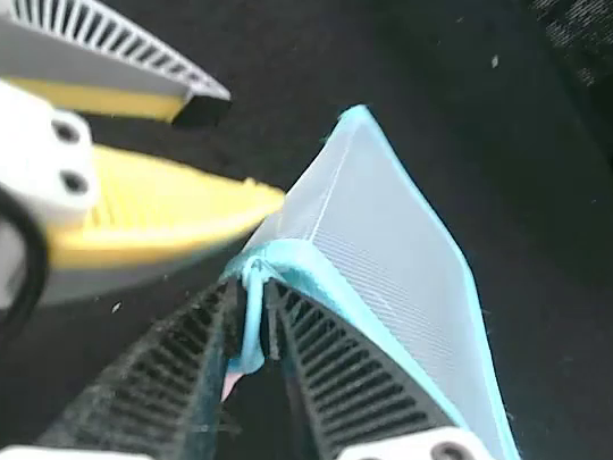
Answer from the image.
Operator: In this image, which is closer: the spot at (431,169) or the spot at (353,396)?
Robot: the spot at (353,396)
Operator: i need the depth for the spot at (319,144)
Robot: approximately 333 mm
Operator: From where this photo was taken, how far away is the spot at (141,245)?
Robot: approximately 92 mm
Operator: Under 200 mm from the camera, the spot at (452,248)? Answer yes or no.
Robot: no
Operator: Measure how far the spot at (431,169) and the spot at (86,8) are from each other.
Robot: approximately 280 mm
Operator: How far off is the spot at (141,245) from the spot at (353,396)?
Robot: approximately 46 mm
